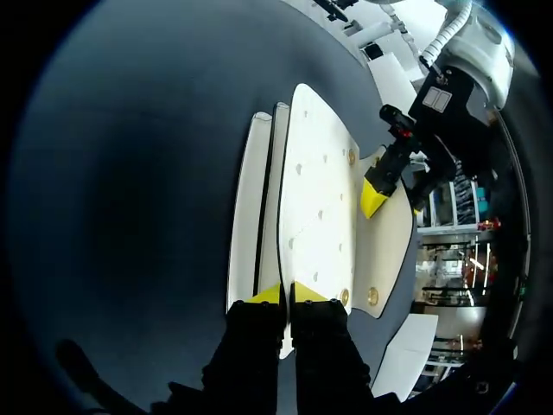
| pixel [222, 309] or pixel [270, 77] farther away | pixel [270, 77] |
| pixel [219, 112] or pixel [147, 185] farther away | pixel [219, 112] |
| pixel [406, 260] or pixel [421, 92] farther away | pixel [406, 260] |
| depth to pixel [169, 344] | 9.1 centimetres |
